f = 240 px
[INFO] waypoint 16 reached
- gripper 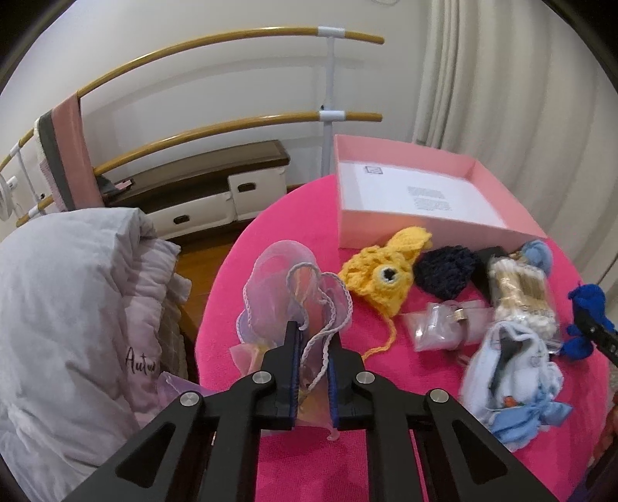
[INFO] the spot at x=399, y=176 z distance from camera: 40 centimeters.
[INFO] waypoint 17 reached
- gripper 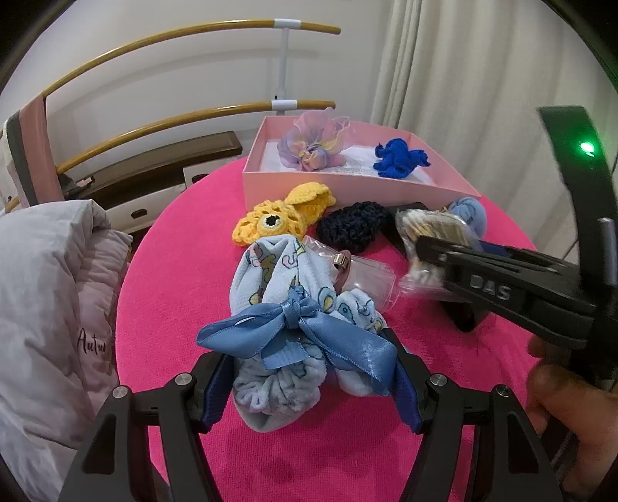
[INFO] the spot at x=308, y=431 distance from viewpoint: 15 centimeters.
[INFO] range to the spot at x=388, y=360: 9 centimeters.
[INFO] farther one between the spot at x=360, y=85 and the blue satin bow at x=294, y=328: The spot at x=360, y=85.
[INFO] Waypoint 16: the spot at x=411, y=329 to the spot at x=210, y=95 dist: 152 centimeters.
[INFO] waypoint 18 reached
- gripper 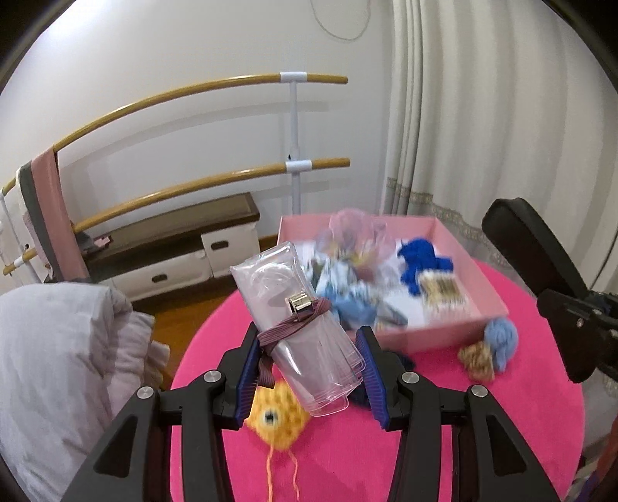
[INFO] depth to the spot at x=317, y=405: 10 centimeters.
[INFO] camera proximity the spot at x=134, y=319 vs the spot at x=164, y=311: The spot at x=134, y=319.
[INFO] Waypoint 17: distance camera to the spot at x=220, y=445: 14 centimeters.
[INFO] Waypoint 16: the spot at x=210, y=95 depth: 107 centimeters.
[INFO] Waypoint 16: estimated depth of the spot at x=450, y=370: 17 centimeters.
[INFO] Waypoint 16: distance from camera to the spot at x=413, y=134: 165 centimeters.
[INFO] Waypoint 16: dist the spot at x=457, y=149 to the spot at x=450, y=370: 155 centimeters.
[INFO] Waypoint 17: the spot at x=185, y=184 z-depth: 116 centimeters.
